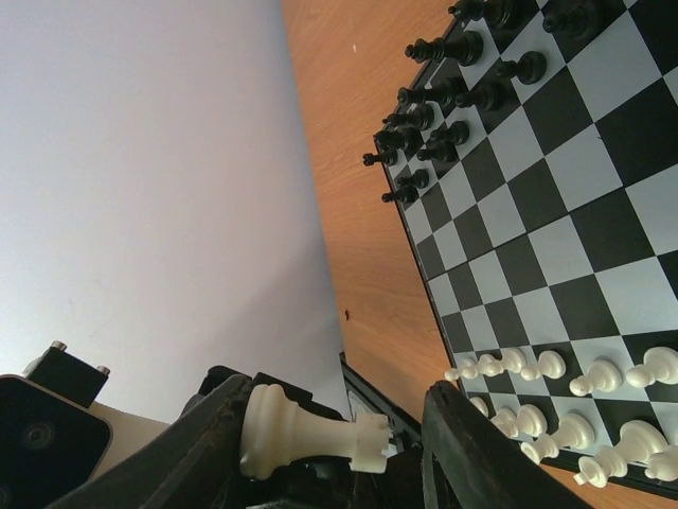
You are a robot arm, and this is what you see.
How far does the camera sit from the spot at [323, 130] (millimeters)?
Depth: 559mm.
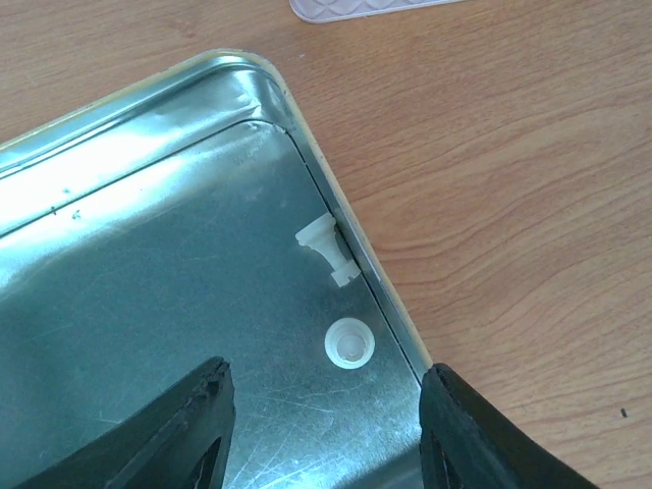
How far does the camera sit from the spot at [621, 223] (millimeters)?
Depth: 175mm.
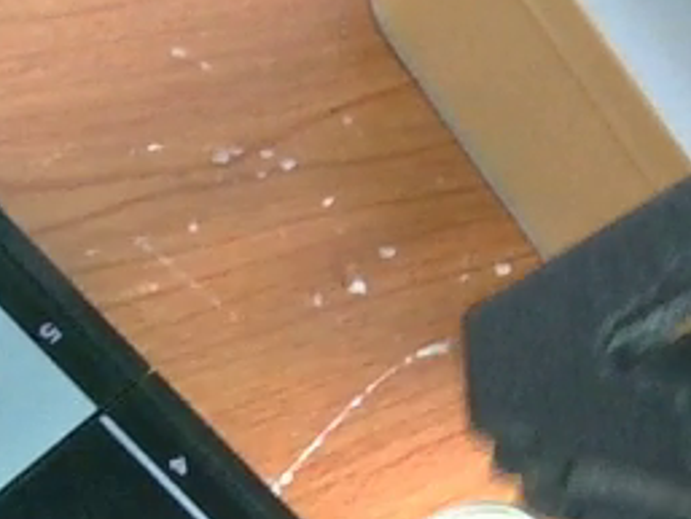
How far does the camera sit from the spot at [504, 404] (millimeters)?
Depth: 102mm.
